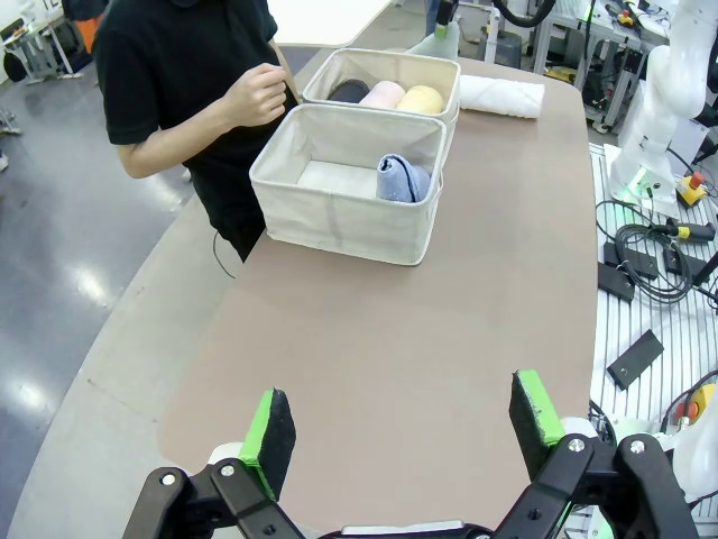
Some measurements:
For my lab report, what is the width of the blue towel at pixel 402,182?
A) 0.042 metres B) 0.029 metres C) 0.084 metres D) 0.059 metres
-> D
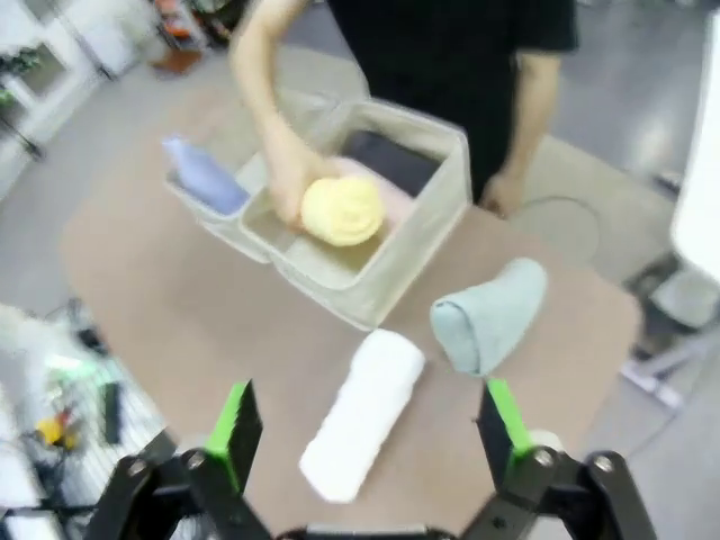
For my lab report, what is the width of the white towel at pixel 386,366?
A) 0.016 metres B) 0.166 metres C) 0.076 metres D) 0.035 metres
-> C
